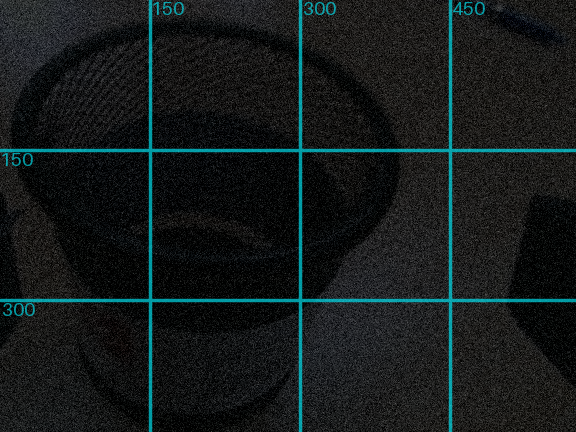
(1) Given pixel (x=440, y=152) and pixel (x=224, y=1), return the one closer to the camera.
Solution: pixel (x=440, y=152)
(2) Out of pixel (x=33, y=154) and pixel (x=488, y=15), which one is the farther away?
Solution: pixel (x=488, y=15)
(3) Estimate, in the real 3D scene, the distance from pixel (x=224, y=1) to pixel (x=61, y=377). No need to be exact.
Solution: 29 cm
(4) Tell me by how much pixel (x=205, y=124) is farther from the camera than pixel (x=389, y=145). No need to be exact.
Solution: 4 cm
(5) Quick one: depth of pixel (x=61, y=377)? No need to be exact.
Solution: 17 cm
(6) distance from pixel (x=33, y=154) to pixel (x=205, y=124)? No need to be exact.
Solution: 7 cm
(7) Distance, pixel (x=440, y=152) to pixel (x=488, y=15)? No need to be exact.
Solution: 19 cm
